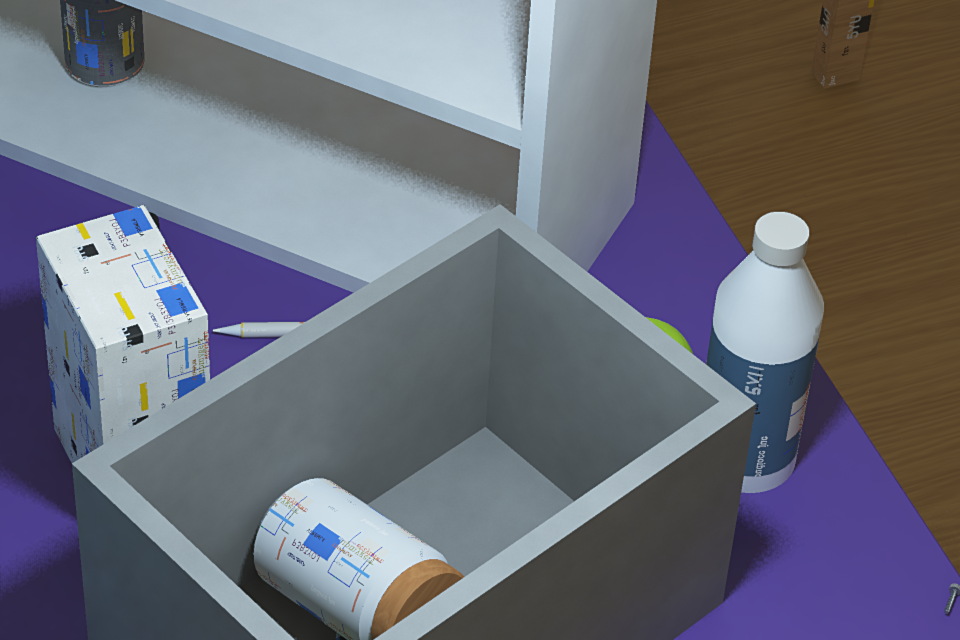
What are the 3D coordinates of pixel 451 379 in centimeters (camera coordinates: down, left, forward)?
(3.5, 1.7, 164.4)

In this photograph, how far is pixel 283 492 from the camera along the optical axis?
158.5 cm

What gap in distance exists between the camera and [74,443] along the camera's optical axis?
1.648 m

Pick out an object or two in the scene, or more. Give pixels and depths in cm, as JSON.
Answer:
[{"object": "jar", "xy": [346, 560], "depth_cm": 153.2}, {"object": "box", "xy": [116, 327], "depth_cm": 152.9}]

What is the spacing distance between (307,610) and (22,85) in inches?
19.55

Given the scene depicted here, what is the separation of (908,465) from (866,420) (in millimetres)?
68

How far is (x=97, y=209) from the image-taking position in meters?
1.826

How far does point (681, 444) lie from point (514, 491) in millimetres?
213

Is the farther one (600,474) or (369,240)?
(369,240)

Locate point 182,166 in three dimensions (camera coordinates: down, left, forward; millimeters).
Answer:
(-100, 193, 1836)

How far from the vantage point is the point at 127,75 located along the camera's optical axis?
1882mm

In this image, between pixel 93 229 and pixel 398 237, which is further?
pixel 398 237

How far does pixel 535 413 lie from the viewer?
65.06 inches

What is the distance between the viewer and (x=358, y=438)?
1609mm

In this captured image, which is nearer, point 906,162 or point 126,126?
point 126,126

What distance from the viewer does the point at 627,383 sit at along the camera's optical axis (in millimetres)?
1561

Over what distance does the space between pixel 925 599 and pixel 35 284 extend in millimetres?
585

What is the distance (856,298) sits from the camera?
2.935m
